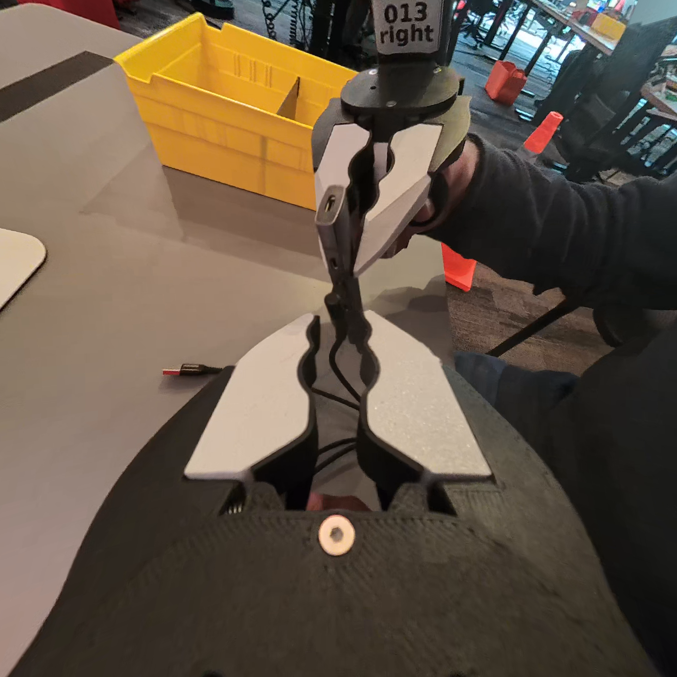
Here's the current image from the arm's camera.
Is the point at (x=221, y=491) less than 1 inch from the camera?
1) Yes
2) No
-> 2
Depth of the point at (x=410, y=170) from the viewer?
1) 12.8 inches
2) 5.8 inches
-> 2
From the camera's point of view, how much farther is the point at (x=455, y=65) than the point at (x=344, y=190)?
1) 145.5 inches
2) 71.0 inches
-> 1
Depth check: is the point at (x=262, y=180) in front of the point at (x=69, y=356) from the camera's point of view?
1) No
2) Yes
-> 1
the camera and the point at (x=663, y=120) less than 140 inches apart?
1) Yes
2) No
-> 1
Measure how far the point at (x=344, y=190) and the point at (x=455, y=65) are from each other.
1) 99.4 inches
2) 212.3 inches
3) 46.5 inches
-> 2
